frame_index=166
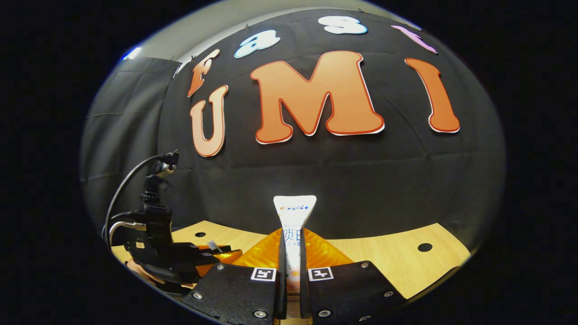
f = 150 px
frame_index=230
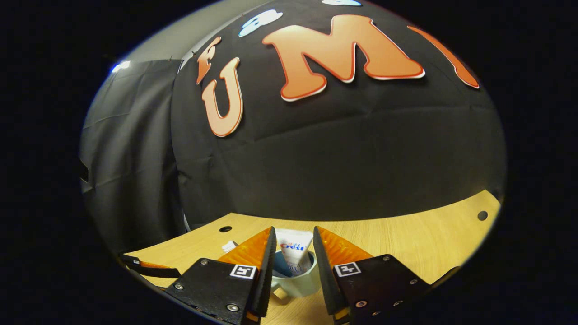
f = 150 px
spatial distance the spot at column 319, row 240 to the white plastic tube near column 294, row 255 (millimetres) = 41
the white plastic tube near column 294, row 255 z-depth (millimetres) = 127
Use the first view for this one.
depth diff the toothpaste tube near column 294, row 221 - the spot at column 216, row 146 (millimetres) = -362
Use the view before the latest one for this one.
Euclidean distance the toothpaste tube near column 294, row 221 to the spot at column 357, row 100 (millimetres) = 342
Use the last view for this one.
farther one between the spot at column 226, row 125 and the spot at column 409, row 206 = spot at column 226, row 125
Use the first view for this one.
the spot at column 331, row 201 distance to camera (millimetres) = 386
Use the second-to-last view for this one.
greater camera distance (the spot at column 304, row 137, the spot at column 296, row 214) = spot at column 304, row 137
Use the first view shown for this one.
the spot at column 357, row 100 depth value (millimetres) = 302
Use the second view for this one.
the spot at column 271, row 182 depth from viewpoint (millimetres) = 440
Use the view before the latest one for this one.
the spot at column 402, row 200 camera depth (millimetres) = 309
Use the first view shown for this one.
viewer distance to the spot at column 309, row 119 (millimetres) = 359
